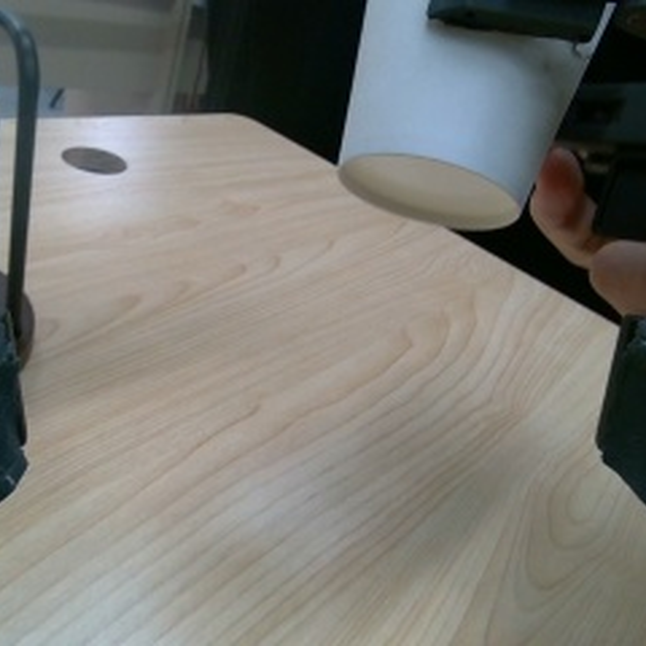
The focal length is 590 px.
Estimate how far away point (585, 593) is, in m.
0.231
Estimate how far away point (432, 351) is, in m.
0.353
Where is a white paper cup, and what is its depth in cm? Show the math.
Location: (461, 90)
Opposite edges: (355, 90), (546, 146)
Apparent size = sqrt((546 - 355)^2 + (146 - 90)^2) = 199 px
Physical size ≈ 5.4 cm
Depth = focal length * physical size / apparent size = 590 * 5.4 / 199 = 16.0 cm
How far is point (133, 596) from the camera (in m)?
0.182
